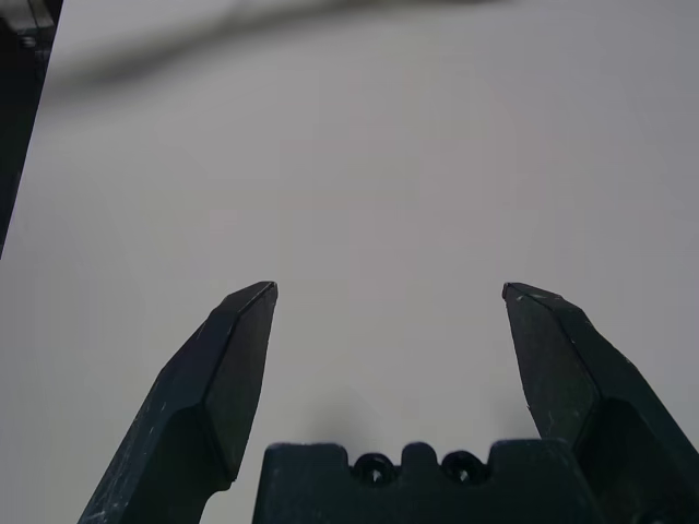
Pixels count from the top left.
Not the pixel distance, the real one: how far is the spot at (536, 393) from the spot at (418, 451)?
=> 4.9 centimeters
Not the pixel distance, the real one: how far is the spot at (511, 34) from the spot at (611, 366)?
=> 40.8 centimeters
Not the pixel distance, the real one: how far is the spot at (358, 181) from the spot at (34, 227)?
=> 17.2 centimeters
